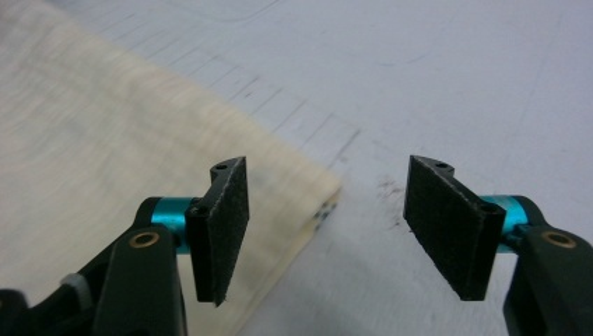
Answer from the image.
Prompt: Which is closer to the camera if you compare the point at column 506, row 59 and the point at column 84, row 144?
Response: Of the point at column 506, row 59 and the point at column 84, row 144, the shallower in depth is the point at column 84, row 144.

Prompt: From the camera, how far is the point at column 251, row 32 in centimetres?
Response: The camera sees the point at column 251, row 32 at a depth of 23.3 cm.

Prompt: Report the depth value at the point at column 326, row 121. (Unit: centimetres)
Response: Seen from the camera, the point at column 326, row 121 lies at a depth of 18.1 cm.

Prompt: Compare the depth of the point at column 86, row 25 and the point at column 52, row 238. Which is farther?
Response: When the point at column 86, row 25 and the point at column 52, row 238 are compared by camera distance, the farther is the point at column 86, row 25.

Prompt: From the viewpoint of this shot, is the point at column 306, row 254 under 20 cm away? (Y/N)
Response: Y

